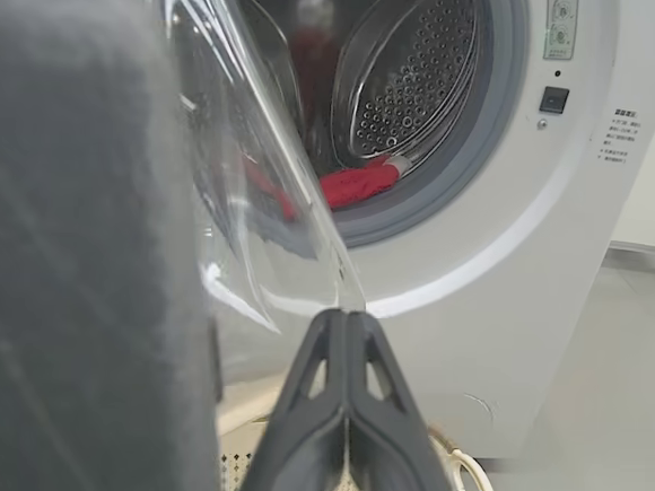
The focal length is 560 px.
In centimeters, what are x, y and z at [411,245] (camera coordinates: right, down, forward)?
(7.7, 0.1, 50.9)

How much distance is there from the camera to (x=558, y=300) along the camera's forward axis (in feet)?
1.722

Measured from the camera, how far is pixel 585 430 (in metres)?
0.748

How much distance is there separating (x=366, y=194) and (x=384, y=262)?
2.60 inches

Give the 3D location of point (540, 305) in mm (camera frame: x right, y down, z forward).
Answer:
(205, 59, 527)

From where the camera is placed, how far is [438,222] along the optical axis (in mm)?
498

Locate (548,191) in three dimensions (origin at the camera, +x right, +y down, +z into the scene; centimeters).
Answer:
(19.2, -4.6, 47.5)

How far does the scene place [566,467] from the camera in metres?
0.686

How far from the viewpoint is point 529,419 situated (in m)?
0.613

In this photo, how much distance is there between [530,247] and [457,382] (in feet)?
0.560

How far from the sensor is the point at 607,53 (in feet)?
1.352

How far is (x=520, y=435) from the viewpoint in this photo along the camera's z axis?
0.625 m

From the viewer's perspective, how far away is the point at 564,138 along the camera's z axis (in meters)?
0.456

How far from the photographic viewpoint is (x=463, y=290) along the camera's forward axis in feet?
1.683
